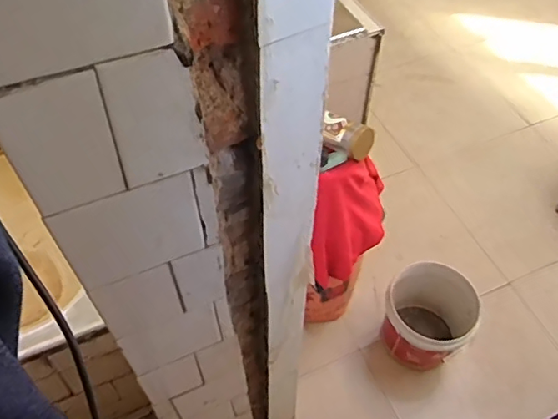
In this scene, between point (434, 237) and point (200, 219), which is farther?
point (434, 237)

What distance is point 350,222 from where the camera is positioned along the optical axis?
1421 mm

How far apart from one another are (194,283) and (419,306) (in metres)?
1.234

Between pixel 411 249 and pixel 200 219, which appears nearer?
pixel 200 219

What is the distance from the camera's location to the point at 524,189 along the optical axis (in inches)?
92.20

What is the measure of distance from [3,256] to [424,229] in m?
1.995

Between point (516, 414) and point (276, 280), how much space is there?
1411mm

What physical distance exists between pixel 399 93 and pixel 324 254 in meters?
1.417

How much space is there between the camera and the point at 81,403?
4.702ft

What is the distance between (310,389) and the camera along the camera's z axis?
1.668m

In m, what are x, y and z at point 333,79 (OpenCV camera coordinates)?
(0.165, -0.394, 1.596)

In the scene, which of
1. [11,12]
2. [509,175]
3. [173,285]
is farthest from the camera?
[509,175]

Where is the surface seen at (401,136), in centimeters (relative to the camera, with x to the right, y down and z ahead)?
(57.8, -34.4, 247.8)

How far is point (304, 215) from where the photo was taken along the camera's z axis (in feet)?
2.357

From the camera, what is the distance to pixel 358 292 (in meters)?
1.931

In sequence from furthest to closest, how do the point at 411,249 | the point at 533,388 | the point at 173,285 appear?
the point at 411,249, the point at 533,388, the point at 173,285

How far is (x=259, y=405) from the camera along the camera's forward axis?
4.396 ft

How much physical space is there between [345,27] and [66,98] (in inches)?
52.93

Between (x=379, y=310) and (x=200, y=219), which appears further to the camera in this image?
(x=379, y=310)

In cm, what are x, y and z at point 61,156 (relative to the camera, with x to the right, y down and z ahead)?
(-19.3, -4.7, 46.6)

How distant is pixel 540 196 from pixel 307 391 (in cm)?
140.1

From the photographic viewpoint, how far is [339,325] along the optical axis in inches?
71.92

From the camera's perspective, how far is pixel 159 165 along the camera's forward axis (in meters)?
0.524
